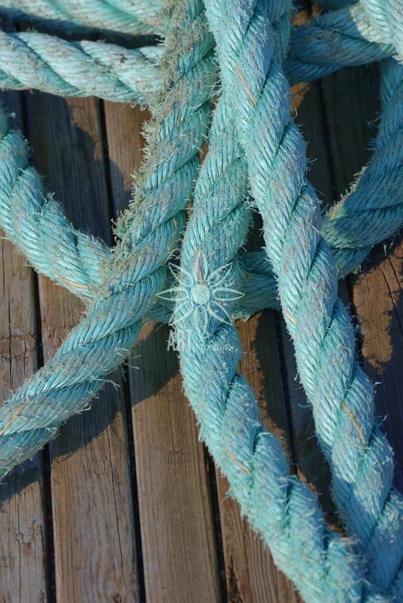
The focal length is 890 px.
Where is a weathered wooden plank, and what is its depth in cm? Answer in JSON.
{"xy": [342, 172], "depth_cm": 114.2}
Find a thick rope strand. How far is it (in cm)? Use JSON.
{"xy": [235, 394], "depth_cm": 92.9}
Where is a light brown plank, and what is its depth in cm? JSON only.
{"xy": [123, 149], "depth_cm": 116.5}
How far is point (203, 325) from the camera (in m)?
0.956
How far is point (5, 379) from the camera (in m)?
1.044
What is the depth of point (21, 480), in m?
1.001
